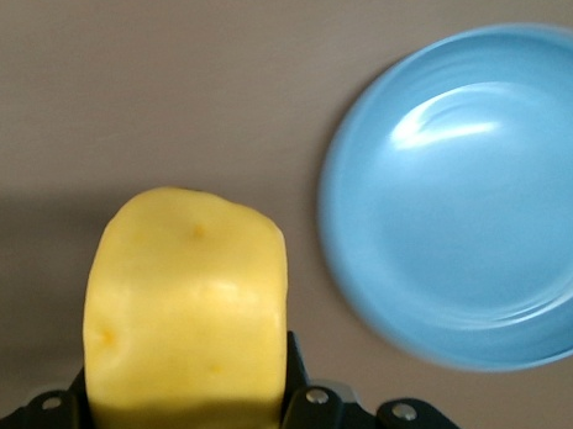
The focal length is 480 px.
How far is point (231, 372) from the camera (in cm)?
11.7
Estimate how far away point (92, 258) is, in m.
0.311
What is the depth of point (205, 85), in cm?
29.8
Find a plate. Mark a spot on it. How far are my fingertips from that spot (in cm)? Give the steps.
Where the fingertips would meet: at (198, 355), depth ≈ 16.4 cm
Plate: at (469, 199), depth ≈ 28.8 cm
Ahead = object depth - fingertip depth = 28.8 - 16.4 = 12.4 cm
Right of the fingertips ≈ 15.6 cm
Down from the fingertips ≈ -4.9 cm
Straight-line distance = √(ahead² + right² + down²) = √(12.4² + 15.6² + (-4.9)²) = 20.5 cm
